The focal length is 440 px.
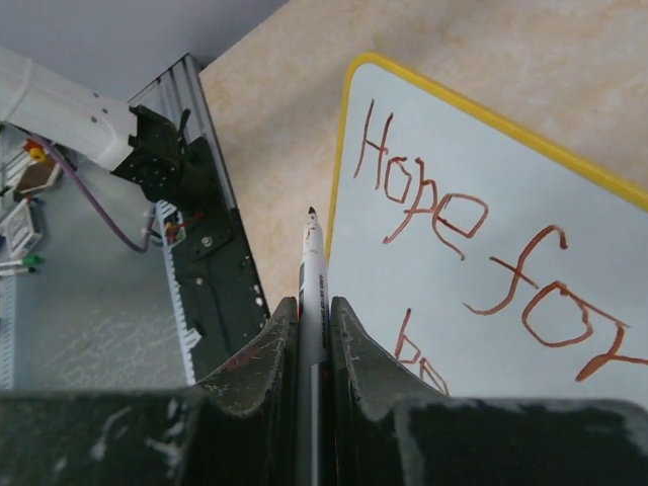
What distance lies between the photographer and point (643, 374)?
0.185 m

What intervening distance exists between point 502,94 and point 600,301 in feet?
1.108

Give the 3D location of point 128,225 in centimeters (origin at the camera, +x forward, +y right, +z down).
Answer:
(69.0, -30.8, -2.8)

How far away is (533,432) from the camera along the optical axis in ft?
0.106

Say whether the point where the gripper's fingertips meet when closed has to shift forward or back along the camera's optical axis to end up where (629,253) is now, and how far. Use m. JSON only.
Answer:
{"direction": "forward", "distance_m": 0.026}

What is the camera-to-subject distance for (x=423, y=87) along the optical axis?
0.775 ft

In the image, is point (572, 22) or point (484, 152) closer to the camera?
point (484, 152)

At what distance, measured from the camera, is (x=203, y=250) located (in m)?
0.588

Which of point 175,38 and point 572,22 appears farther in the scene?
point 175,38

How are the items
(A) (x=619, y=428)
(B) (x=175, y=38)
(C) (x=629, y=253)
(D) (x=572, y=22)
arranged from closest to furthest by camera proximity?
(A) (x=619, y=428) → (C) (x=629, y=253) → (D) (x=572, y=22) → (B) (x=175, y=38)

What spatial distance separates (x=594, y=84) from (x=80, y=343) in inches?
28.73

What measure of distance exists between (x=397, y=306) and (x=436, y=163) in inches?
4.75

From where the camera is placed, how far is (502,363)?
0.834 feet

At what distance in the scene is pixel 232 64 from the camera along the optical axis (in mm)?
712

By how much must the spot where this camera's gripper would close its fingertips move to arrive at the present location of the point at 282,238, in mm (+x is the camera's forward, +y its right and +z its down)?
(393, -49, -27)

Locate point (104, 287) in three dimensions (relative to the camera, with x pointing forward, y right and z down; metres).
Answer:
(0.664, -0.332, 0.067)

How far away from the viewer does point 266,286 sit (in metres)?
0.529

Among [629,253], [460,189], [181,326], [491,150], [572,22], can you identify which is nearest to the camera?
[629,253]

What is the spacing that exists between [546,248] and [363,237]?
0.146 m

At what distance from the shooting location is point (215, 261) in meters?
0.577

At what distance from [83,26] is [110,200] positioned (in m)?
0.272

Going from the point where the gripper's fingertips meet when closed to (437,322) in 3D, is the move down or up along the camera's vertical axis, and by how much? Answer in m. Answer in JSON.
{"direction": "down", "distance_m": 0.032}

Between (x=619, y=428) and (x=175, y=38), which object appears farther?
(x=175, y=38)

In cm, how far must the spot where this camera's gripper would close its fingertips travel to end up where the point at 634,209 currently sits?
13.0

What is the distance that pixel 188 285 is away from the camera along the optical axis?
0.582 m

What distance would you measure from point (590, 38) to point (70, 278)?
784mm

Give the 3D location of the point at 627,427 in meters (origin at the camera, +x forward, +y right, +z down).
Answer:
(0.033, 0.023, 0.014)
